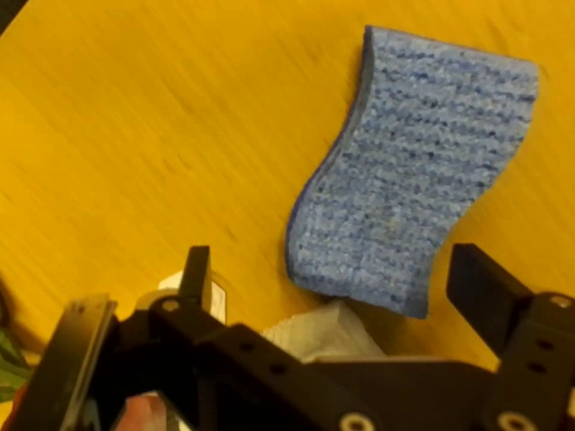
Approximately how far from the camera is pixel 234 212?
0.211 m

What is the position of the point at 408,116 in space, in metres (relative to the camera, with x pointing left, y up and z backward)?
(-0.045, 0.037, -0.168)

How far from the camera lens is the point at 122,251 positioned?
0.721 ft

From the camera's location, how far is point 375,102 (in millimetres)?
168

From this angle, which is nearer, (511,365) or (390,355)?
(511,365)

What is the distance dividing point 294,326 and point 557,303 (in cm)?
11.7

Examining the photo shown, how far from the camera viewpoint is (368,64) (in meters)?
0.168

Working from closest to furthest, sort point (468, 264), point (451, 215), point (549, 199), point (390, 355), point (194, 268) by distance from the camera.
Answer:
point (194, 268) → point (468, 264) → point (451, 215) → point (549, 199) → point (390, 355)

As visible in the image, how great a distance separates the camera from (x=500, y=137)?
0.169m

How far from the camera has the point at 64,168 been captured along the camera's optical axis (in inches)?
8.08

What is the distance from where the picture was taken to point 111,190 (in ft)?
0.684

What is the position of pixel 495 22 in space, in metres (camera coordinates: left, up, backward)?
(-0.081, 0.076, -0.179)

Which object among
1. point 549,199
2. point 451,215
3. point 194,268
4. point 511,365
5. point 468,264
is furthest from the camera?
point 549,199

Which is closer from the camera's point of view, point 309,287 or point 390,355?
point 309,287

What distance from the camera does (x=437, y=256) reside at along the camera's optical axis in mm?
218

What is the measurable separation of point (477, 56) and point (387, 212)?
0.066 m

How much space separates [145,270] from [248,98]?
10.3 centimetres

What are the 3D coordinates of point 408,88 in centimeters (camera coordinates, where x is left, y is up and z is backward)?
(-4.4, 4.6, -16.5)

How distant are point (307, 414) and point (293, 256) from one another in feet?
0.400

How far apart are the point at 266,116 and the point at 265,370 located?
5.21 inches

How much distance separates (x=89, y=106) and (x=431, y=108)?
5.76 inches

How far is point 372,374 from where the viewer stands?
0.095m
